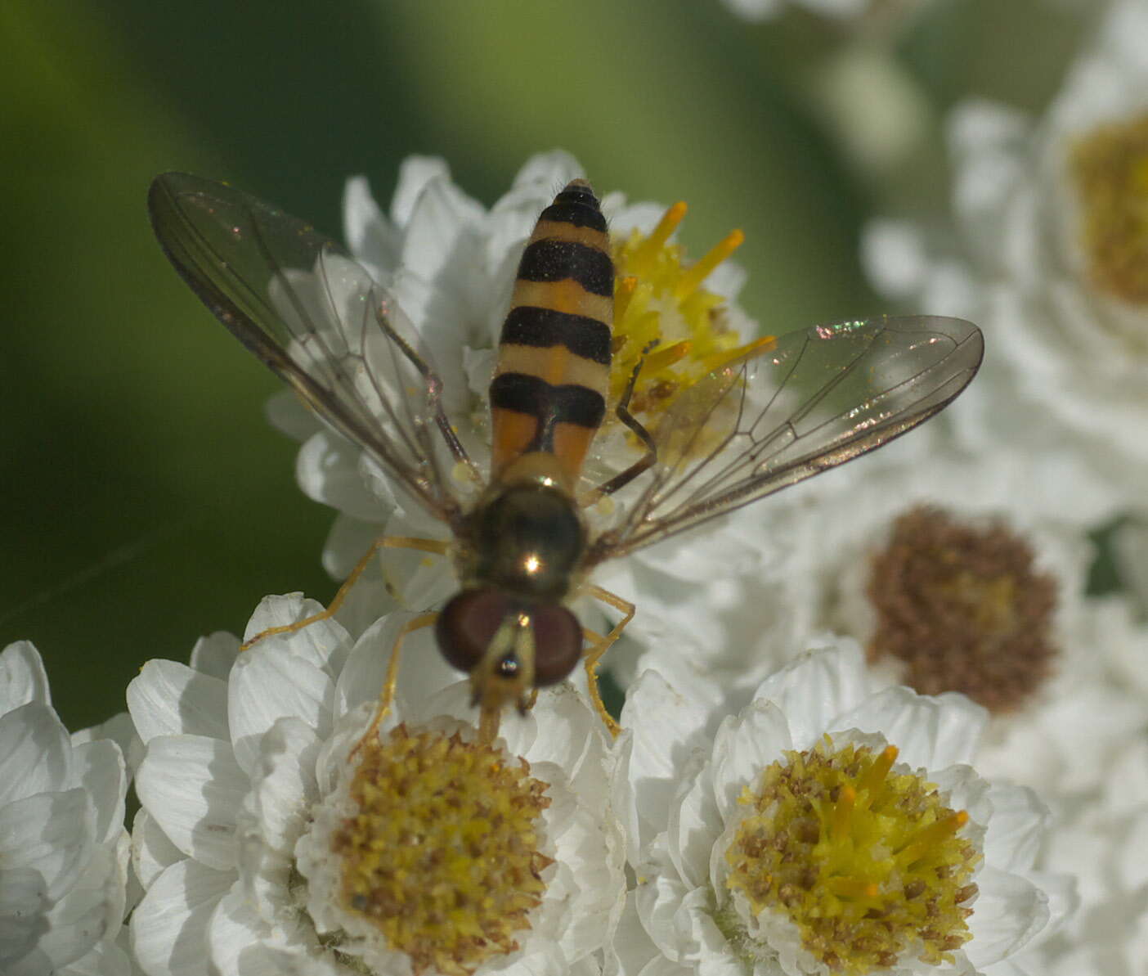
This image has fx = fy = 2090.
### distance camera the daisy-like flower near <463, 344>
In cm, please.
4cm

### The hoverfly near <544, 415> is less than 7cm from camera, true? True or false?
true

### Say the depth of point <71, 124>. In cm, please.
4cm

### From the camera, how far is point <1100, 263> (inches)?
2in

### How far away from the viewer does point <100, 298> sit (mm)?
39mm

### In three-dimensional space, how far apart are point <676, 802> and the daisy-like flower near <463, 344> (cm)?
1cm

